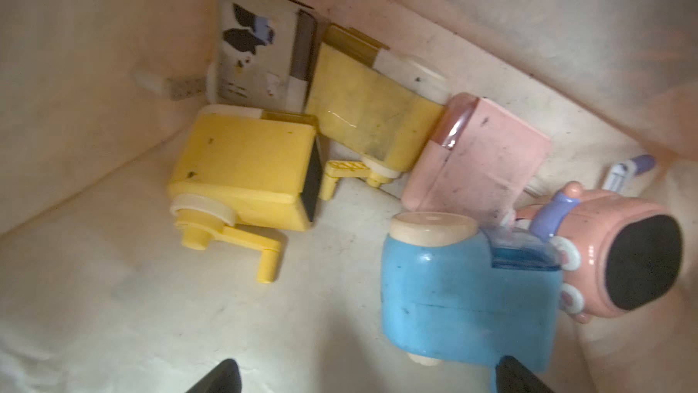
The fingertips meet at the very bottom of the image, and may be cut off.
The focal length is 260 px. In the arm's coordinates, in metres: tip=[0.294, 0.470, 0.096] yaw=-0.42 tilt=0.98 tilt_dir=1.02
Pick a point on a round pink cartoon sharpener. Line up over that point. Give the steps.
Round pink cartoon sharpener: pixel (616, 237)
Spot straight below the gripper: (346, 378)
Error right in the picture ≈ 0.125 m
Error up in the picture ≈ 0.059 m
Picture right, in the arm's axes = (cos(yaw), sin(yaw)) = (cos(-0.42), sin(-0.42)) = (0.913, -0.408)
Picture up, in the arm's axes = (-sin(yaw), cos(yaw)) = (0.408, 0.913)
Move = error right · picture right + error up · picture up = 0.125 · (0.913, -0.408) + 0.059 · (0.408, 0.913) = (0.138, 0.003) m
Goal = tip + move = (0.294, 0.470) + (0.138, 0.003) = (0.432, 0.473) m
Distance to move = √(0.138² + 0.003²) = 0.138 m
Lined up to begin with (within 0.02 m)? 0.138 ≥ 0.02, so no
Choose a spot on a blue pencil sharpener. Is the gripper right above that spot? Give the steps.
Blue pencil sharpener: pixel (472, 282)
Spot straight below the gripper: (346, 378)
Error right in the picture ≈ 0.051 m
Error up in the picture ≈ 0.037 m
Picture right, in the arm's axes = (cos(yaw), sin(yaw)) = (cos(-0.42), sin(-0.42)) = (0.913, -0.408)
Picture up, in the arm's axes = (-sin(yaw), cos(yaw)) = (0.408, 0.913)
Move = error right · picture right + error up · picture up = 0.051 · (0.913, -0.408) + 0.037 · (0.408, 0.913) = (0.062, 0.013) m
Goal = tip + move = (0.294, 0.470) + (0.062, 0.013) = (0.356, 0.483) m
Distance to move = √(0.062² + 0.013²) = 0.063 m
Lined up (within 0.02 m)? 0.063 ≥ 0.02, so no
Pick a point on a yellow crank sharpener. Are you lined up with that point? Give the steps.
Yellow crank sharpener: pixel (248, 168)
Spot straight below the gripper: (346, 378)
Error right in the picture ≈ -0.068 m
Error up in the picture ≈ 0.101 m
Picture right, in the arm's axes = (cos(yaw), sin(yaw)) = (cos(-0.42), sin(-0.42)) = (0.913, -0.408)
Picture up, in the arm's axes = (-sin(yaw), cos(yaw)) = (0.408, 0.913)
Move = error right · picture right + error up · picture up = -0.068 · (0.913, -0.408) + 0.101 · (0.408, 0.913) = (-0.021, 0.120) m
Goal = tip + move = (0.294, 0.470) + (-0.021, 0.120) = (0.273, 0.590) m
Distance to move = √((-0.021)² + 0.120²) = 0.122 m
Lined up (within 0.02 m)? 0.122 ≥ 0.02, so no
